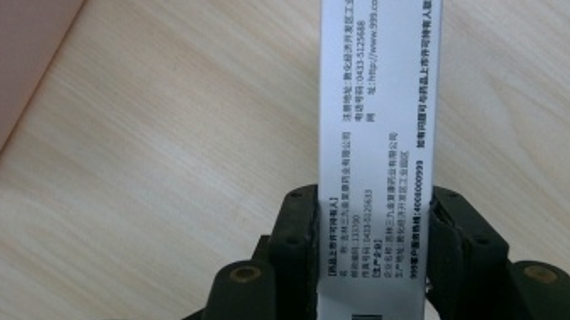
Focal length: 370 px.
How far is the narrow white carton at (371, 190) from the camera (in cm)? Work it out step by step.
Actual size ≈ 2.7 cm
Edge pixels: (320, 190), (430, 192)
Apparent size = √((430 - 320)² + (192 - 190)²) = 110 px
Depth = focal length × actual size / apparent size = 370 × 2.7 / 110 = 9.1 cm
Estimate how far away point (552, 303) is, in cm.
6.2
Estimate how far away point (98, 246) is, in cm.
19.1
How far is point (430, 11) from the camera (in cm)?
8.4
